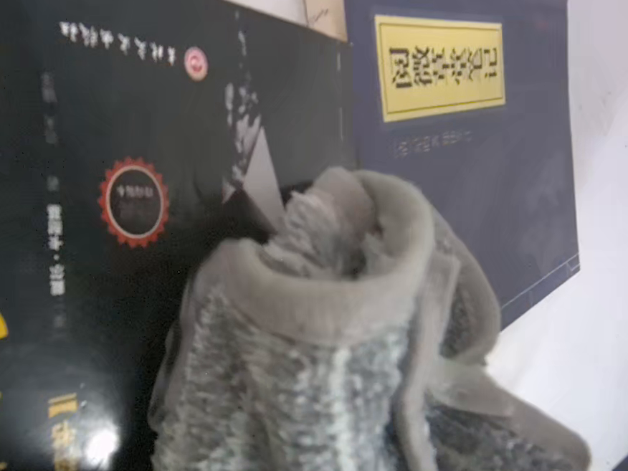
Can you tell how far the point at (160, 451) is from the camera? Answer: 0.086 meters
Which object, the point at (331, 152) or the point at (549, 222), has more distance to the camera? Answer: the point at (549, 222)
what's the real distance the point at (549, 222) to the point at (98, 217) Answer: 0.238 meters
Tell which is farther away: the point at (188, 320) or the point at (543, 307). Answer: the point at (543, 307)
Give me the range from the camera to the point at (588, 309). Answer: 0.332 meters
